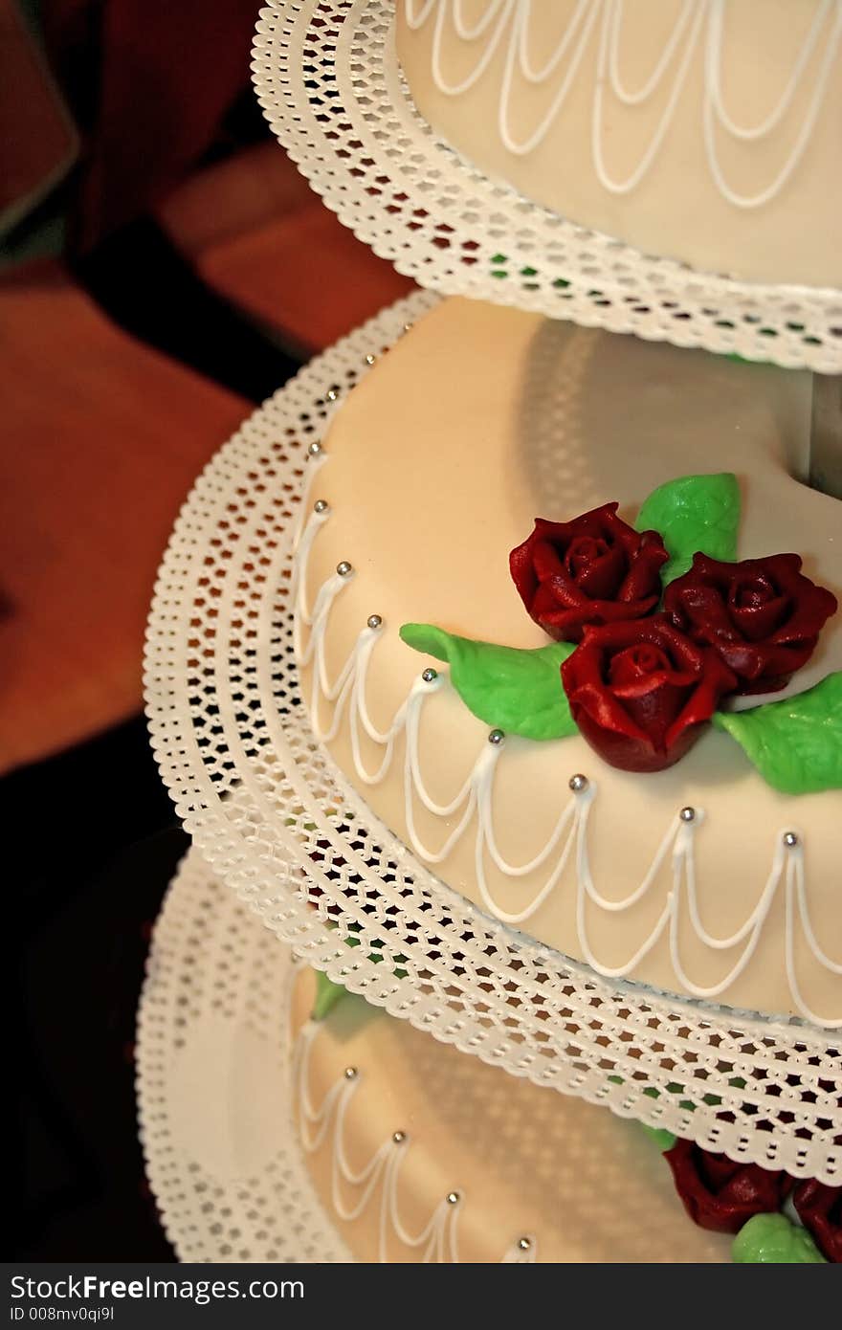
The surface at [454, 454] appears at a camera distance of 777 mm.
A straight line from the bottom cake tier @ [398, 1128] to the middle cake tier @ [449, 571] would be 216 mm long.
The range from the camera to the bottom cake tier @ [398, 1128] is 827 mm.
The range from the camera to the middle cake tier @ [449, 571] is 748 mm.
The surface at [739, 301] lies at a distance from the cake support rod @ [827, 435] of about 145 mm.
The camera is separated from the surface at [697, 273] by 656 mm.
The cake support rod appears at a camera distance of 777 mm.
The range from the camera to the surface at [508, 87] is 685 mm.
